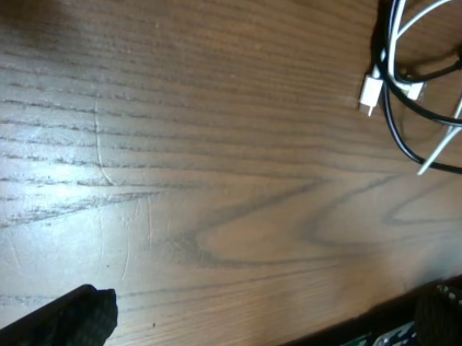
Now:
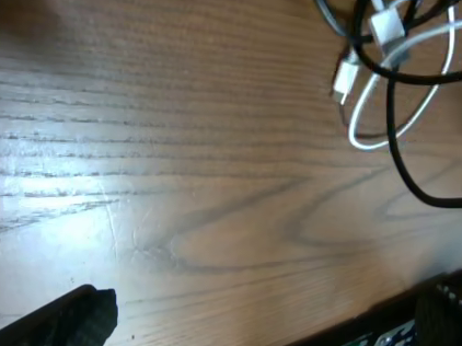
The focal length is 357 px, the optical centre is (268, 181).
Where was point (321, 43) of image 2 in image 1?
[352, 55]
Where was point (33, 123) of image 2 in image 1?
[95, 116]
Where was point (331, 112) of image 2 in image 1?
[355, 119]
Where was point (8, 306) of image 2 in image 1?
[48, 288]
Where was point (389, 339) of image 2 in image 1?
[386, 341]
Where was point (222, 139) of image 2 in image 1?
[257, 140]
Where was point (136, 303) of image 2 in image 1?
[160, 293]
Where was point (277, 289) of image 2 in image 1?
[288, 286]
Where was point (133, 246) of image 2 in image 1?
[165, 237]
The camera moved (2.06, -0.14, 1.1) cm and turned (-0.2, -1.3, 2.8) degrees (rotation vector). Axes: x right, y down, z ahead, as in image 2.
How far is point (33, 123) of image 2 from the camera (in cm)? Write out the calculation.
In image 1: (95, 116)
Lens distortion: small
Corrected for the turn = (95, 116) rotated by (0.2, 1.3, -2.8) degrees = (102, 124)
Shift in x = 102 - 33 = 69 px
Pixels from centre = 102 - 268 = -166 px
Depth = (focal length × move right - pixels from centre × move ahead) / shift = (357 × 2.06 - (-166) × 1.1) / 69 = (735.42 - (-182.6)) / 69 = 918.02 / 69 = 13.3 cm
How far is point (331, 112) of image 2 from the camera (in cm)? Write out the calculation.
In image 1: (355, 119)
Lens distortion: small
Corrected for the turn = (355, 119) rotated by (0.2, 1.3, -2.8) degrees = (360, 113)
Shift in x = 360 - 331 = 29 px
Pixels from centre = 360 - 268 = 92 px
Depth = (focal length × move right - pixels from centre × move ahead) / shift = (357 × 2.06 - 92 × 1.1) / 29 = (735.42 - 101.2) / 29 = 634.22 / 29 = 21.9 cm
